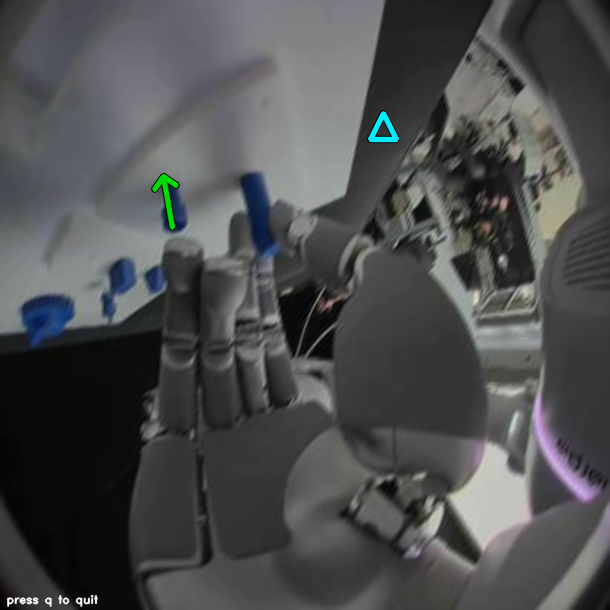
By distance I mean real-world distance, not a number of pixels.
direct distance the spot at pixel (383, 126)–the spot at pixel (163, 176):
6.0 inches
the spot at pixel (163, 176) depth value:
3.1 inches
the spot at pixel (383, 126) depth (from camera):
4.9 inches
